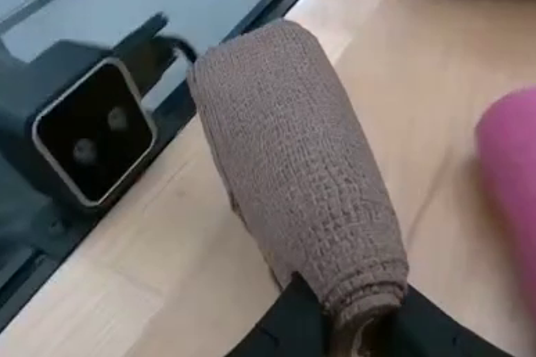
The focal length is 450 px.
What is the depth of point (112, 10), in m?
1.68
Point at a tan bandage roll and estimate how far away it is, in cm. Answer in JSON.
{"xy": [297, 169], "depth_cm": 10.4}
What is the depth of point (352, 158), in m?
0.11
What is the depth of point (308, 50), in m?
0.13
